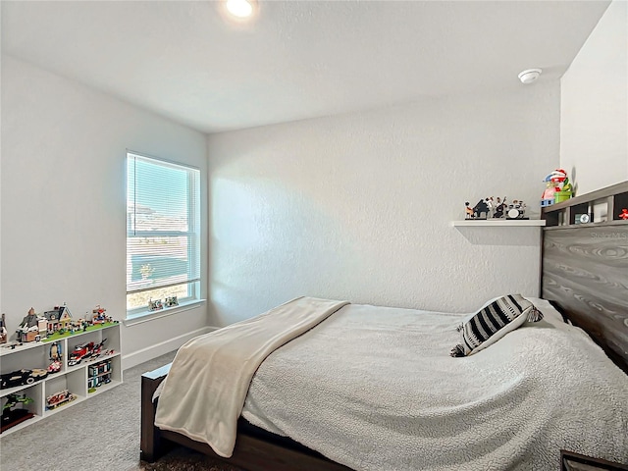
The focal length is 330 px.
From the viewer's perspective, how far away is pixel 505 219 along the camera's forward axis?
273 cm

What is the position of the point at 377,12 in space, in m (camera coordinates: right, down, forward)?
(0.35, -1.24, 1.85)

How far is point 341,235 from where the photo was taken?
137 inches

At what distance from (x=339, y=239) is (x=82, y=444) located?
2550mm

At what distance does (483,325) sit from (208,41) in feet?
7.89

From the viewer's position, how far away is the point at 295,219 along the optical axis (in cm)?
371

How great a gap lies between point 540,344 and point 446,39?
1.84 m

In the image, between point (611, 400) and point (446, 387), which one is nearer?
point (611, 400)

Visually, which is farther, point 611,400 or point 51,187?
point 51,187

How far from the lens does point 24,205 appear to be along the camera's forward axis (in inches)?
96.5

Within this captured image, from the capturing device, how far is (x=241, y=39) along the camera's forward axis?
6.89 ft

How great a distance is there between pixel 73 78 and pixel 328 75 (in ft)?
6.71

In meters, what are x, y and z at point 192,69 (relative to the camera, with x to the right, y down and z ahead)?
(-0.90, -1.24, 2.48)

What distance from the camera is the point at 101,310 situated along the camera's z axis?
2904mm

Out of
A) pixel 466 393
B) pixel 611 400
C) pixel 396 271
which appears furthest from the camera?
pixel 396 271

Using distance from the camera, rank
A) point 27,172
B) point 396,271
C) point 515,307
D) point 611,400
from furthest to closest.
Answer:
point 396,271 → point 27,172 → point 515,307 → point 611,400

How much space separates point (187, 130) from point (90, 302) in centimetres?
212

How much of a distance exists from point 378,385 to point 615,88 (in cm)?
191

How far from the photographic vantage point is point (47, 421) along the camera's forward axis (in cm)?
229

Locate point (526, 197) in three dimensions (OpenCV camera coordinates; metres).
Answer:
(1.79, -0.32, 2.81)

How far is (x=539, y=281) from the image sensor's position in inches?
108

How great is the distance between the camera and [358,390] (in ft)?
4.85
